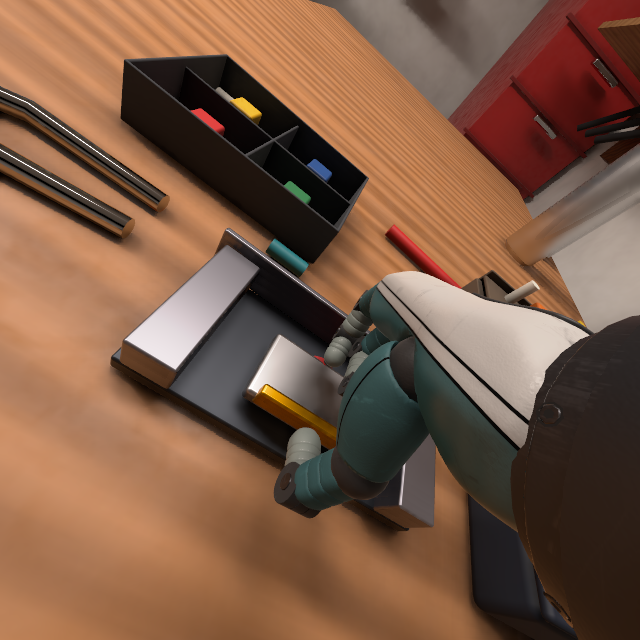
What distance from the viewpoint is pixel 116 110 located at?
10.75 inches

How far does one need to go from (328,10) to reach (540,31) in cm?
188.2

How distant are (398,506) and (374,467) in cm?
11.0

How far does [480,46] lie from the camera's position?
3111mm

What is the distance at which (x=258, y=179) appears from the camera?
0.268 m

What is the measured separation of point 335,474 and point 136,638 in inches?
4.48

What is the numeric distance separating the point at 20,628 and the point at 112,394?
0.090 meters

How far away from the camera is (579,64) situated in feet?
5.826

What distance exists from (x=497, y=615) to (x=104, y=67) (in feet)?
1.877

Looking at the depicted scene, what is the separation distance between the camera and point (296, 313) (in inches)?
9.27

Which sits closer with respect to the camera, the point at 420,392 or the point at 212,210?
the point at 420,392

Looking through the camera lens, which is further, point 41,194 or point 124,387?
point 41,194

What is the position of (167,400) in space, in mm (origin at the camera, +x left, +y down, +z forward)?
(90, 47, 174)

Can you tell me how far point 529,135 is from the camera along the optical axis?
2.056 meters

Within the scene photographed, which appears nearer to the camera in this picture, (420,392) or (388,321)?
(420,392)

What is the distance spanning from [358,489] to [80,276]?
200mm

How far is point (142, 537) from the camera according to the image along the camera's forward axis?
13.9cm

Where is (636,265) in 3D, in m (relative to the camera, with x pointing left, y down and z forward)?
(-1.407, -0.242, 1.311)

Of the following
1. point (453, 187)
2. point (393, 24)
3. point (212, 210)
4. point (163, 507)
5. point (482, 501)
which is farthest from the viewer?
point (393, 24)

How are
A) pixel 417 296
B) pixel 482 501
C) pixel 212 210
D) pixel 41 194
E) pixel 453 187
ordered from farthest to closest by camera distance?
pixel 453 187 > pixel 212 210 > pixel 41 194 > pixel 417 296 > pixel 482 501

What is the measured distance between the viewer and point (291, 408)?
0.170 m

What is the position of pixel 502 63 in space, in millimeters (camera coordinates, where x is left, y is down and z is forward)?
(-1564, -2198, 2527)

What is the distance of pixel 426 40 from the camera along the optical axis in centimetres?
320.0
